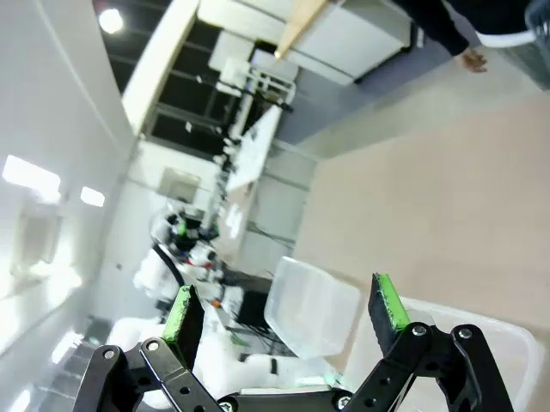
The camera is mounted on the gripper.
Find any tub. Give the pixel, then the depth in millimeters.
(314, 309), 852 millimeters
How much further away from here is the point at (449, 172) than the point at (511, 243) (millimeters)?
My estimate is 170 millimeters.
